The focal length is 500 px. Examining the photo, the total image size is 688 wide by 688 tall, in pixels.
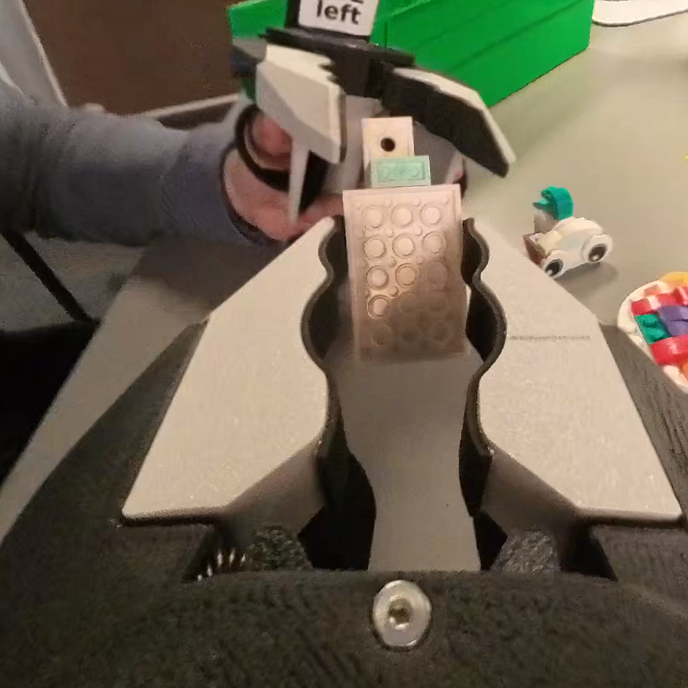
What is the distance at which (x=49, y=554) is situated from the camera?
2.70 inches

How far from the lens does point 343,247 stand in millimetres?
129

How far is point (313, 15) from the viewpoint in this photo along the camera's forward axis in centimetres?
23.4

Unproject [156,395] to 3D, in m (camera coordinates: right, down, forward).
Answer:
(-0.029, 0.007, 0.086)

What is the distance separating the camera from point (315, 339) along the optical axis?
0.10 m

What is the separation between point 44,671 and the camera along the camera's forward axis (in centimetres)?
5.9

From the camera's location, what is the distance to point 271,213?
0.892 feet

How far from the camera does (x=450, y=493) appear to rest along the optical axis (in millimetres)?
181

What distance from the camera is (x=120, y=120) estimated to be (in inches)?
13.81

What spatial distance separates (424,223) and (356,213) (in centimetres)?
1.9

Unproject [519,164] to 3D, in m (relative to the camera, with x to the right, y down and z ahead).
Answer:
(0.122, -0.125, 0.317)

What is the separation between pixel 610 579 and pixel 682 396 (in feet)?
0.11

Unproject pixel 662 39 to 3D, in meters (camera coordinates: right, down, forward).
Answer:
(0.309, -0.295, 0.409)

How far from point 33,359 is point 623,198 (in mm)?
477

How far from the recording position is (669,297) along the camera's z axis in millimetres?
191
